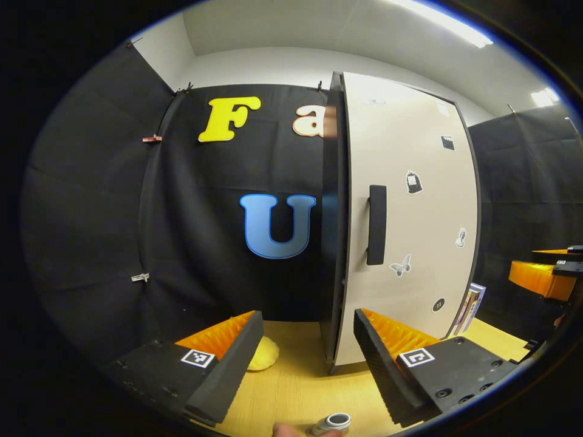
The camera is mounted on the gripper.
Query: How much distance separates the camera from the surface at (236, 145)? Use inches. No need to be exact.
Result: 30
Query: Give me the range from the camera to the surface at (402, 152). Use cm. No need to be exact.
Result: 32
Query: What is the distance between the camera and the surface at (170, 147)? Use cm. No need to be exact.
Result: 72
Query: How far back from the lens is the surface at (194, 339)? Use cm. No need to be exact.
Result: 9
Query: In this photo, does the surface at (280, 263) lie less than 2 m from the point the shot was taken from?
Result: Yes
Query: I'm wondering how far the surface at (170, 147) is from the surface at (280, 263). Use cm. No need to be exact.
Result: 78
